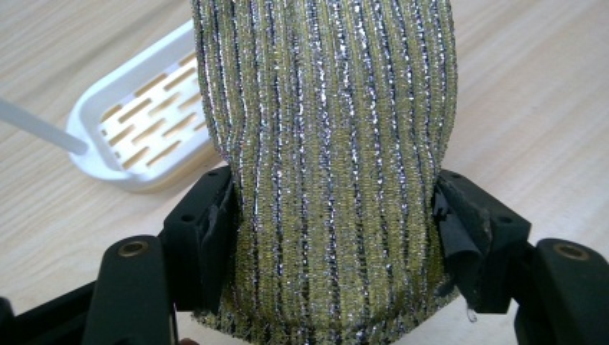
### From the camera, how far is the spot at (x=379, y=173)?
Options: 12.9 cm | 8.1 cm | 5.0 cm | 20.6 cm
8.1 cm

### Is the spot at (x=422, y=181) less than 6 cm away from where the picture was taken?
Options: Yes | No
No

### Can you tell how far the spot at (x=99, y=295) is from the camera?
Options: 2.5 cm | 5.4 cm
5.4 cm

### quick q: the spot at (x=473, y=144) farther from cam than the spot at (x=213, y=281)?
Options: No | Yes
Yes

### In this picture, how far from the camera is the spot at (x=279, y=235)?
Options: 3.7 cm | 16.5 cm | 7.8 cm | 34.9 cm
7.8 cm

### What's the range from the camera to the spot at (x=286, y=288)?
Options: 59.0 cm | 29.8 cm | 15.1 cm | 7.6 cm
7.6 cm

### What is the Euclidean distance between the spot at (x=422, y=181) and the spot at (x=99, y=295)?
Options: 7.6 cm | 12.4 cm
7.6 cm

